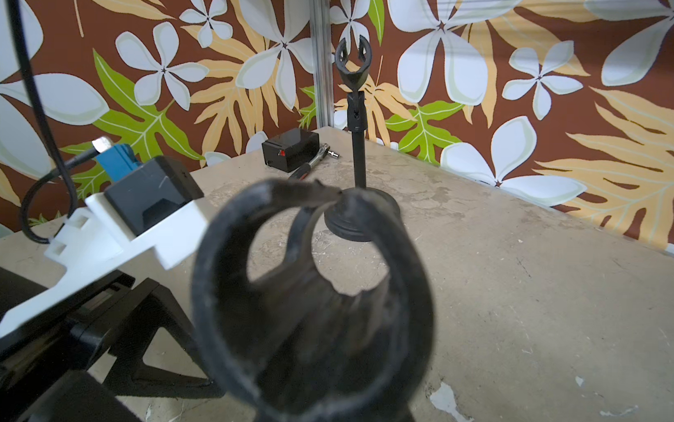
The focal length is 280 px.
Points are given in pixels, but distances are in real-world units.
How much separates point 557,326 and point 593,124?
0.27 metres

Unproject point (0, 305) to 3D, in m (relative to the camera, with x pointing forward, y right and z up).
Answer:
(0.120, -0.151, -0.039)

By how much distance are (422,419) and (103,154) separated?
262 mm

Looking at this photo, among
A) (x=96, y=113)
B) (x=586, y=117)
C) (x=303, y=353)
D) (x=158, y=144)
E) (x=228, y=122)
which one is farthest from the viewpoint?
(x=228, y=122)

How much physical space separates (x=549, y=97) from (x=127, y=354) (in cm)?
54.9

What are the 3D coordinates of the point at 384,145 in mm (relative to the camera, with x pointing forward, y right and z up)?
(681, 117, 151)

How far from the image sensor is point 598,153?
0.39 metres

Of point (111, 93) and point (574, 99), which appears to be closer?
point (574, 99)

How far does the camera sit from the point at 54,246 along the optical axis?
0.422 ft

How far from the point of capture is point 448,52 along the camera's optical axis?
19.05 inches

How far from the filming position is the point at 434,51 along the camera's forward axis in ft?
1.65

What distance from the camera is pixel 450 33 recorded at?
1.536ft

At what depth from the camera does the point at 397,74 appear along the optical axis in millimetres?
578

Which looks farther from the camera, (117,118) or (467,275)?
(117,118)

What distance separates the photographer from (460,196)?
45.6 centimetres

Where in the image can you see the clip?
(312,349)

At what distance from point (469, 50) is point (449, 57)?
36 mm

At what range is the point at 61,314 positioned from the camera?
0.410ft
